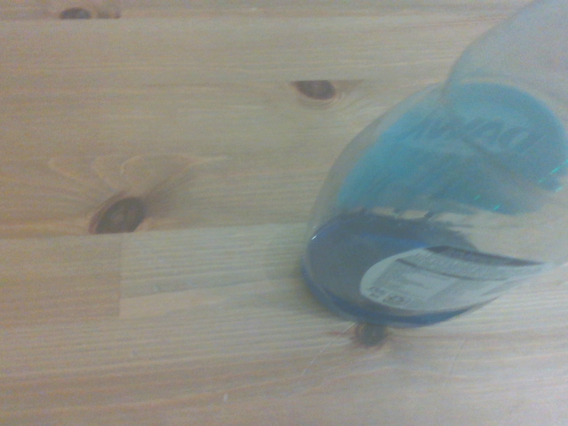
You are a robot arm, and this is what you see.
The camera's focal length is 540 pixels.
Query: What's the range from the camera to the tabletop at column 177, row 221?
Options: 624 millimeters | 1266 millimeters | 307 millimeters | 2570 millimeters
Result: 307 millimeters
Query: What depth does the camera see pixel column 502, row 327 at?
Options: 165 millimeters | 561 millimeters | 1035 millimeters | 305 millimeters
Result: 305 millimeters
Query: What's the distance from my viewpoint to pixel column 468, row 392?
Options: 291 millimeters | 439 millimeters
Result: 291 millimeters
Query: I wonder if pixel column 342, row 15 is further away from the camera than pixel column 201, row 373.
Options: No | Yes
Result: Yes
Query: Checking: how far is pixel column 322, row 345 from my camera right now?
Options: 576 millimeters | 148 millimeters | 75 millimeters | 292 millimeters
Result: 292 millimeters
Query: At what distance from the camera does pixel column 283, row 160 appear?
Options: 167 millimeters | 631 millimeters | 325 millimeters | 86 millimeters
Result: 325 millimeters
